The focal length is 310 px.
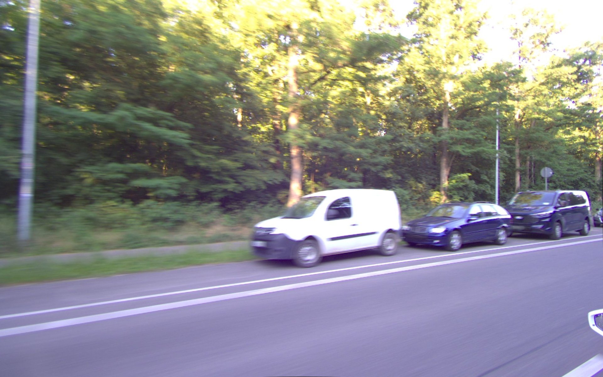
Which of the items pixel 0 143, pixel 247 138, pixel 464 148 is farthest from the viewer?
pixel 464 148

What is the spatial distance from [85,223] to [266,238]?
711 centimetres

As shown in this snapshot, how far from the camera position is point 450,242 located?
30.1 feet

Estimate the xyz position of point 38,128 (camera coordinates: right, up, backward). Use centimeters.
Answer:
(-842, 188, -983)

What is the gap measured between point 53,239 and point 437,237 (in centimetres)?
1164

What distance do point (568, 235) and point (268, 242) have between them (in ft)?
43.0

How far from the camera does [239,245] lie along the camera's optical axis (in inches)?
356

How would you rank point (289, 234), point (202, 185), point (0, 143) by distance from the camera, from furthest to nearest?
point (202, 185) > point (0, 143) > point (289, 234)

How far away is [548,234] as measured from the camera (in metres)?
12.2

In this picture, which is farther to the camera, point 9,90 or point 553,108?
point 553,108

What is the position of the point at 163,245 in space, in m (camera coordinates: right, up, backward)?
(-4.33, -1.63, -9.57)

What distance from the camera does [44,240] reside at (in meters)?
8.95

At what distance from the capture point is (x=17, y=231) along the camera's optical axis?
8.60 metres

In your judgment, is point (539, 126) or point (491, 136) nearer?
point (491, 136)

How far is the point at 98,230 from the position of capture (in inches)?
402

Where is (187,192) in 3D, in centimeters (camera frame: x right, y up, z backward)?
(-512, -6, -1356)

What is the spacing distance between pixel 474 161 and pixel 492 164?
1261 millimetres

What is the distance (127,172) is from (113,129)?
1.70 metres

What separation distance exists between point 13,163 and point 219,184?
6.50 metres

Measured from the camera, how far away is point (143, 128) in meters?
10.8

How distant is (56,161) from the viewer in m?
11.7

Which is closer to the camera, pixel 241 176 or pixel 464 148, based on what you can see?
pixel 241 176

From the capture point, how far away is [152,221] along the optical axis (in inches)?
448
